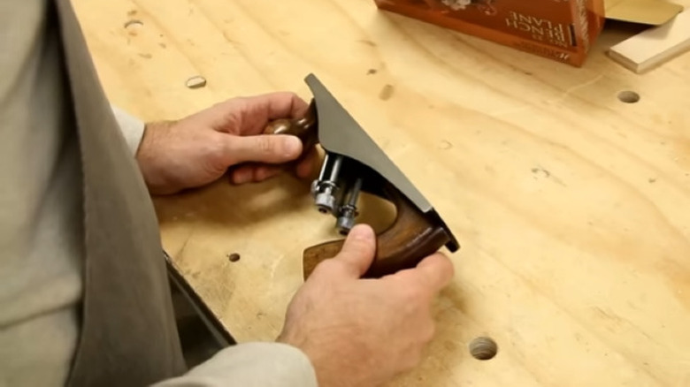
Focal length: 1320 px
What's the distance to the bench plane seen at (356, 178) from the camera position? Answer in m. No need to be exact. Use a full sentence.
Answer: The distance from the camera to the bench plane seen at (356, 178) is 1.2 m.
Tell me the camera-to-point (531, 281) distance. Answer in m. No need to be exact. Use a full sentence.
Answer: The range from the camera to point (531, 281) is 1.2 m.
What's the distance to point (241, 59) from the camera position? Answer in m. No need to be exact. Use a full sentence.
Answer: From where the picture was taken, point (241, 59) is about 1.4 m away.
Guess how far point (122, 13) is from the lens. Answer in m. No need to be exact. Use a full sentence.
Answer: The estimated depth of point (122, 13) from the camera is 1.5 m.
